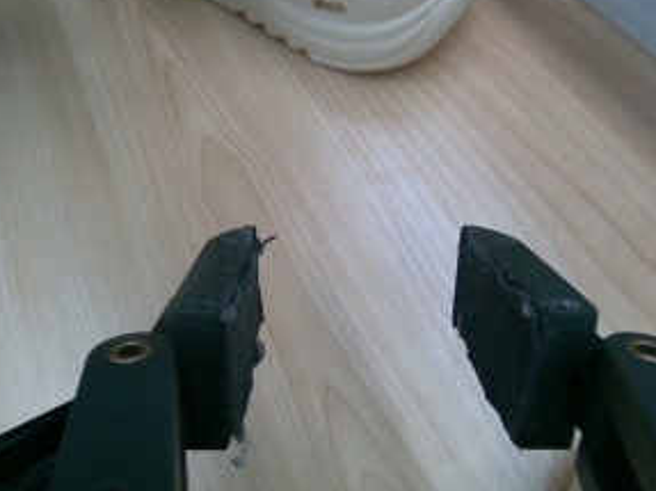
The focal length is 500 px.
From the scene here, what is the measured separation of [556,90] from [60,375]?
0.243m

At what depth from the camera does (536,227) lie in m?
0.197

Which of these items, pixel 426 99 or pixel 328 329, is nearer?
pixel 328 329

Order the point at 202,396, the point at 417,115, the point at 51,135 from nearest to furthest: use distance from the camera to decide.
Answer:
the point at 202,396 < the point at 417,115 < the point at 51,135

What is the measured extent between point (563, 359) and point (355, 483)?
0.378ft

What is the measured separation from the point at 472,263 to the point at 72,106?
0.238 metres

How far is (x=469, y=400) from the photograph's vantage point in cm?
17.3

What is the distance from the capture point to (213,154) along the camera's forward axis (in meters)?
0.230

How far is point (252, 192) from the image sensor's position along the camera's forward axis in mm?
219

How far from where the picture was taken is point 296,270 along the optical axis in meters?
0.201

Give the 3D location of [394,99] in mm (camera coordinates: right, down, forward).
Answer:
(31, -68, 231)

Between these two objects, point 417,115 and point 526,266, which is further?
point 417,115

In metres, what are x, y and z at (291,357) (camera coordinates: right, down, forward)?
(-0.014, 0.042, 0.187)

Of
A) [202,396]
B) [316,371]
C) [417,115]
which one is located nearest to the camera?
[202,396]

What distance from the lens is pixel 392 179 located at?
8.42 inches

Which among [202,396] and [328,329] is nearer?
[202,396]

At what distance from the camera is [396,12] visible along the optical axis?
217 mm

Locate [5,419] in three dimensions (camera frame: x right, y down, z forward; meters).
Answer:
(-0.124, 0.067, 0.189)

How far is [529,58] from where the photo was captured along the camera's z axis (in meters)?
0.232

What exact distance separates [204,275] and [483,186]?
0.505 feet

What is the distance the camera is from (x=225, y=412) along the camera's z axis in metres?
0.074

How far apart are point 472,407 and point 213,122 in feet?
0.555

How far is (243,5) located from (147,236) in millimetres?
135
